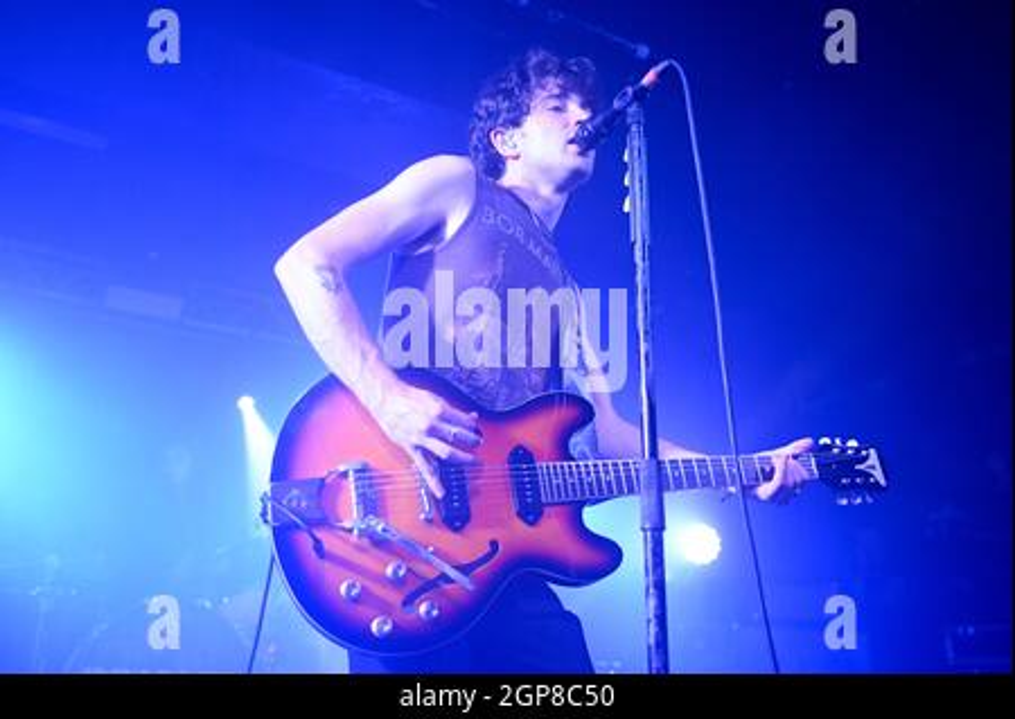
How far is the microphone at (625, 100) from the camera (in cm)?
156.5
